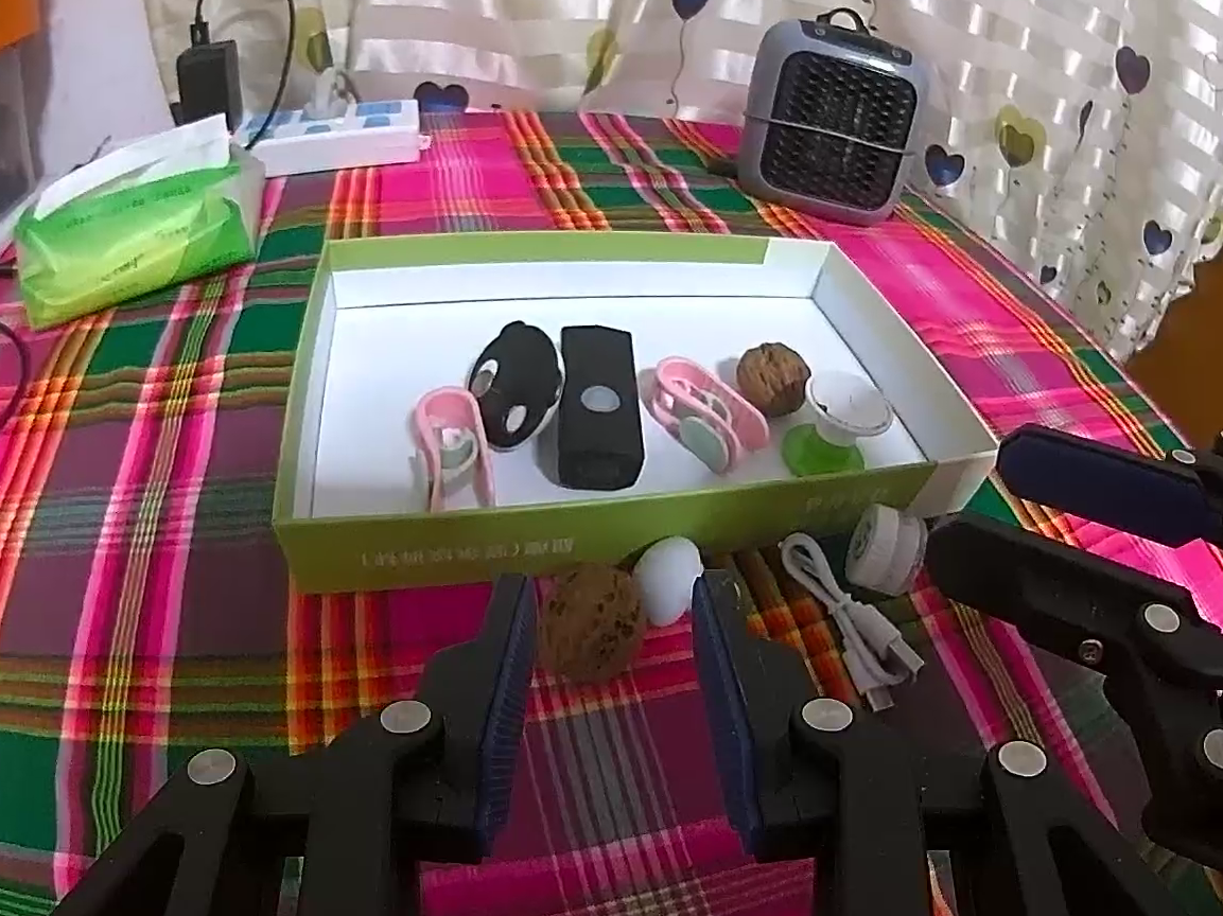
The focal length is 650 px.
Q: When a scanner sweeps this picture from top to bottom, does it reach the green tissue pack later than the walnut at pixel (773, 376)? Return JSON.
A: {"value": "no"}
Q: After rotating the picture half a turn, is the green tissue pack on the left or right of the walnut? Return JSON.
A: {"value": "right"}
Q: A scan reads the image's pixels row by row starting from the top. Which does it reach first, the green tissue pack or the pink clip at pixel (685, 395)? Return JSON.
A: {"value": "the green tissue pack"}
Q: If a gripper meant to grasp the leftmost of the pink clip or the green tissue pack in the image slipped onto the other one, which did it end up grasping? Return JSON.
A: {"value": "the pink clip"}
